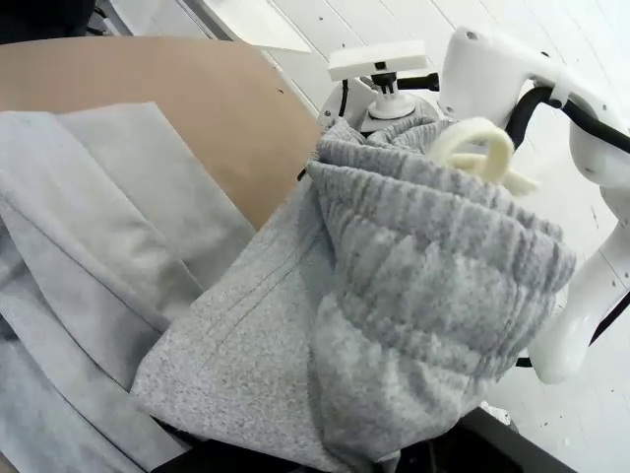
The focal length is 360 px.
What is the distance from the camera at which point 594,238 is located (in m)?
1.453

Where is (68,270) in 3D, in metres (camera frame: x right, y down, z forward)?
(-0.159, 0.019, 0.192)

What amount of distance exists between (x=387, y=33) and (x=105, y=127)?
4.871 ft

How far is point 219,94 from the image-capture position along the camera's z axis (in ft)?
1.502

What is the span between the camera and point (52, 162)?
0.701 ft

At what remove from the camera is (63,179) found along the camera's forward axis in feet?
0.709

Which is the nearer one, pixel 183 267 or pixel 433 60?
pixel 183 267

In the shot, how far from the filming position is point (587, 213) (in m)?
1.426

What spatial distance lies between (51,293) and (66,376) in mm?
52

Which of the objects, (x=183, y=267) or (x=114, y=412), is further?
(x=183, y=267)

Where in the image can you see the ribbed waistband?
[433,237]

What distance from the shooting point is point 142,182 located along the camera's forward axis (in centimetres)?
27.9

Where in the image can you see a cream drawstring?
(477, 152)

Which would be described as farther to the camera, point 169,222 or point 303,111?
point 303,111

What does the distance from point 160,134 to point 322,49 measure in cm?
138.6

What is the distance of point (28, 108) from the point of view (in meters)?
0.208

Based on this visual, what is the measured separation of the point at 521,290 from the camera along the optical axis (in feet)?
0.251

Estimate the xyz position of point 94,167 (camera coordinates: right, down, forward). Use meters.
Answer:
(-0.177, -0.059, 0.245)

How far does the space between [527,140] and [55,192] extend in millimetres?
1786
